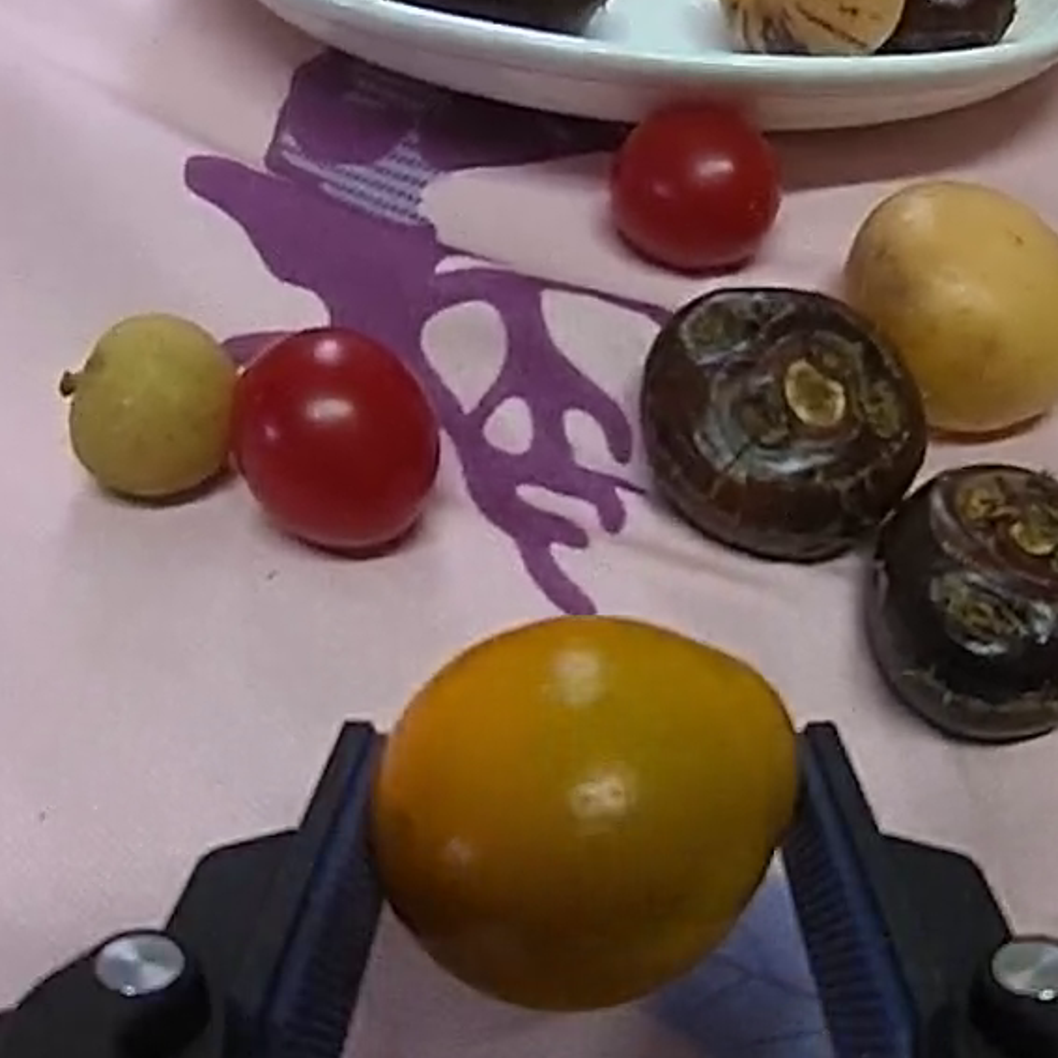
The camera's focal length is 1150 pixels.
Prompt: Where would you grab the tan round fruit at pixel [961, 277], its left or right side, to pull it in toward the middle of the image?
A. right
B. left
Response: B.

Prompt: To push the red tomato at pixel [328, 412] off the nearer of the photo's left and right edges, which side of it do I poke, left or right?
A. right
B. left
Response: A.

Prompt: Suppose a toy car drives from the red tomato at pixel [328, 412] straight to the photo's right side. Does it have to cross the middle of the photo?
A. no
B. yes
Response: B.

